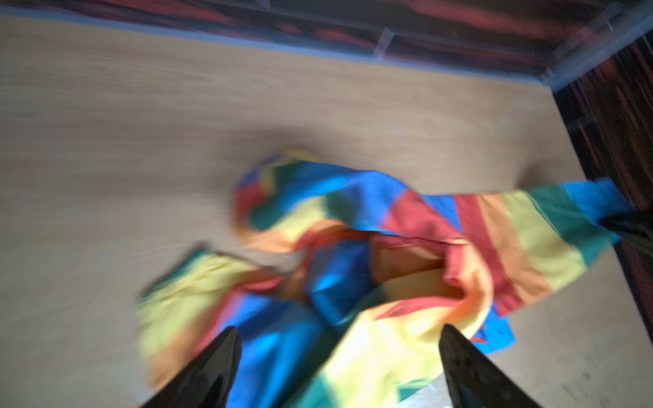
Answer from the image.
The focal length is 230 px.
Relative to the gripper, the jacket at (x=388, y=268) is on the right.
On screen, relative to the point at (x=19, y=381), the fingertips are higher.
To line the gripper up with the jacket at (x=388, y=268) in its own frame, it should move 65 millimetres to the right and 90 millimetres down.
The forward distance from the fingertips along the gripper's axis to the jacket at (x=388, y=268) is 140 millimetres.
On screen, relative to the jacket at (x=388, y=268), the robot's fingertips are lower.
